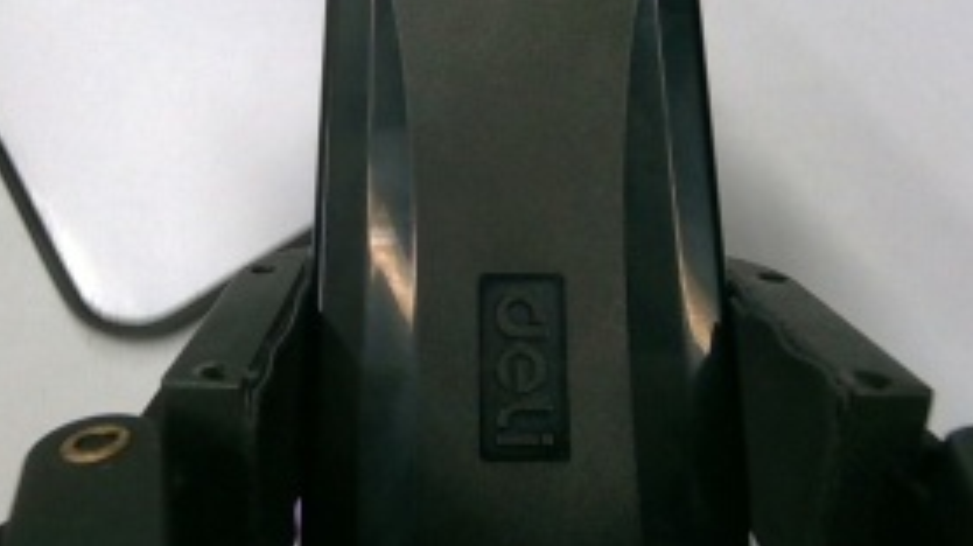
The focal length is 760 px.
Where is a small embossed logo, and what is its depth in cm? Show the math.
Location: (526, 397)
Opposite edges: (525, 278), (525, 460)
Apparent size = 460 - 278 = 182 px
True size ≈ 1.8 cm
Depth = focal length * true size / apparent size = 760 * 1.8 / 182 = 7.5 cm
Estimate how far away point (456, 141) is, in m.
0.082
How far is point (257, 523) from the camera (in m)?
0.066
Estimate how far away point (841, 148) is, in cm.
16.6
